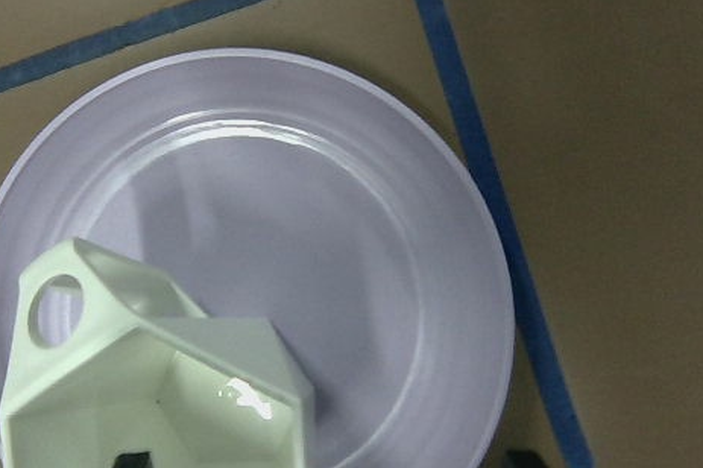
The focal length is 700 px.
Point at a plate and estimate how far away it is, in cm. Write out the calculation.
Position in the image: (295, 196)
Opposite edges: (1, 190), (504, 394)
Apparent span = sqrt((504 - 1)^2 + (394 - 190)^2) = 543 px
Real span ≈ 21.9 cm
Depth = focal length * real span / apparent span = 700 * 21.9 / 543 = 28.2 cm
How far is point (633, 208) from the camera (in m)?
0.28
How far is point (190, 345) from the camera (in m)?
0.22
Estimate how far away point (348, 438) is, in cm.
29.1
